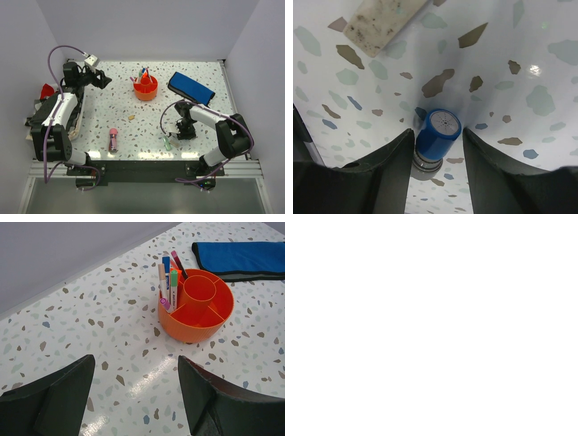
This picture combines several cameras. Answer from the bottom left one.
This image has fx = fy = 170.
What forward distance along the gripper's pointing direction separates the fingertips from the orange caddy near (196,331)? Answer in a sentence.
The along-axis distance from the fingertips to the orange caddy near (196,331) works out to 13.4 cm.
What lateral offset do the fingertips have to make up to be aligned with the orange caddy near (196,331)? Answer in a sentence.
The left-right offset of the orange caddy near (196,331) with respect to the end effector is 10.4 cm right.
